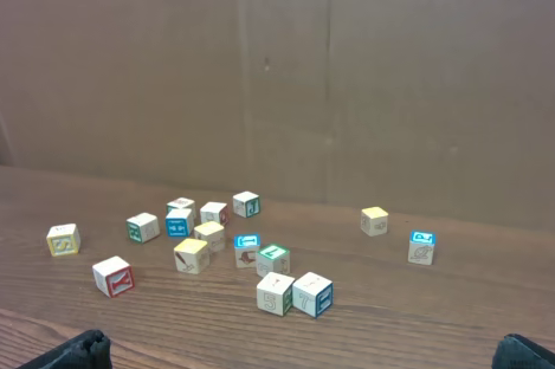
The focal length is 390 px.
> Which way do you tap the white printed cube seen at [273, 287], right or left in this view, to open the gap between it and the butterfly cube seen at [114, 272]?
Right
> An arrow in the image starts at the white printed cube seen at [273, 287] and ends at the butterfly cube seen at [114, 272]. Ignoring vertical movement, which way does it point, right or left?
Left
